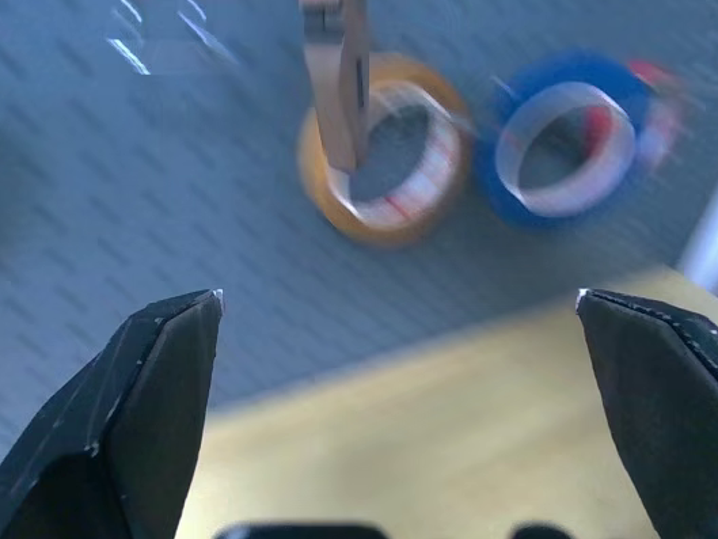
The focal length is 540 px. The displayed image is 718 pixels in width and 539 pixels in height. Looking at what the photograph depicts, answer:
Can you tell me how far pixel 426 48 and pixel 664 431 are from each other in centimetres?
25.4

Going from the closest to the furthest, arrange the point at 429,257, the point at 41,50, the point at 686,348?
the point at 686,348 → the point at 41,50 → the point at 429,257

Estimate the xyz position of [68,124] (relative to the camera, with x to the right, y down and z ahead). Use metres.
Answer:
(-0.127, -0.064, 0.230)

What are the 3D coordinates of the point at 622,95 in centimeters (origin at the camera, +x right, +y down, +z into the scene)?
(17.3, -11.4, 34.6)

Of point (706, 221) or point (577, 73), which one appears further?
point (706, 221)

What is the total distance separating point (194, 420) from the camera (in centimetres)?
9.0

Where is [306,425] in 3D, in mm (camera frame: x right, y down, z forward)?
(-36, 107, 368)

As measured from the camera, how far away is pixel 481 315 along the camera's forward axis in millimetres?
457

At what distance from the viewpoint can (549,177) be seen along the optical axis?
0.378 m

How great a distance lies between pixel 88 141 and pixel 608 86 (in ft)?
1.000

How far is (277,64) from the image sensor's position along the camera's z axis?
10.09 inches

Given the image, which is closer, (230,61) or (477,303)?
(230,61)

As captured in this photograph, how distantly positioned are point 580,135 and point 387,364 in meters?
0.221

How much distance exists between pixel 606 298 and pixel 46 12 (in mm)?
226

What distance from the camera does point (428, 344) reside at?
0.443 m

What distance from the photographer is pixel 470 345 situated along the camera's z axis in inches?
17.79

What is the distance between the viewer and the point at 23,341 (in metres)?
0.276

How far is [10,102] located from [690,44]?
427mm

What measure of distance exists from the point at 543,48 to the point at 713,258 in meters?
0.377

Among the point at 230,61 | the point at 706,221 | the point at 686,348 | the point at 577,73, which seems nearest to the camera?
the point at 686,348

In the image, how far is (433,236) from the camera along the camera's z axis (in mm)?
373

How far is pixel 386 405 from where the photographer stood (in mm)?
392

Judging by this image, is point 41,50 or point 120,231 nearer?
point 41,50
